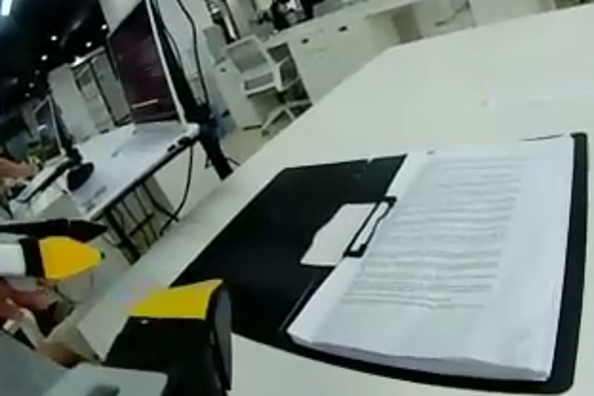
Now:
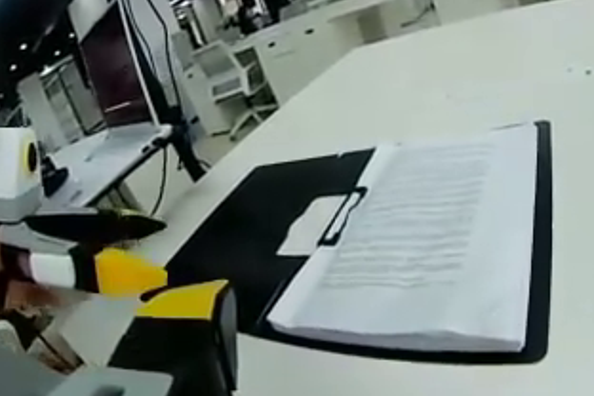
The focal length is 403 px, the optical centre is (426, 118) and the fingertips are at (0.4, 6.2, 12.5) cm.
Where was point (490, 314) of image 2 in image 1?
[517, 340]
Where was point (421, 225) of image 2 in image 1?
[450, 242]
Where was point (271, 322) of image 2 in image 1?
[291, 335]
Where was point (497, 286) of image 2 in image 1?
[526, 311]
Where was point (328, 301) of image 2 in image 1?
[351, 318]
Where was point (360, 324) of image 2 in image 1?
[383, 344]
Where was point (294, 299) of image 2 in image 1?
[316, 313]
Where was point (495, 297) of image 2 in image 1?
[523, 323]
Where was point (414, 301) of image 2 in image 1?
[439, 323]
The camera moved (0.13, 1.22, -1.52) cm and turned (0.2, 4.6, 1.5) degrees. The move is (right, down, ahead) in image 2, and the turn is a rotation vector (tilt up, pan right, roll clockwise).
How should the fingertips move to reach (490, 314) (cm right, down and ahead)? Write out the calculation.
In image 1: (517, 340)
Lens distortion: too large to triangulate
Estimated depth ≈ 25.1 cm
Right of the camera ≈ 4.3 cm
Down from the camera ≈ 13.4 cm
Offset = (right, down, depth) − fingertips = (4.3, 13.4, 25.1) − (0.4, 6.2, 12.5) = (3.9, 7.2, 12.6) cm
If I closed now, would that point be between the fingertips? no
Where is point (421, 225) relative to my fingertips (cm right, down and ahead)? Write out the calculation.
In image 1: (450, 242)
Lens distortion: too large to triangulate
Estimated depth ≈ 36.9 cm
Right of the camera ≈ -0.5 cm
Down from the camera ≈ 10.0 cm
Offset = (right, down, depth) − fingertips = (-0.5, 10.0, 36.9) − (0.4, 6.2, 12.5) = (-0.9, 3.8, 24.4) cm
If I closed now, would that point be between the fingertips? no
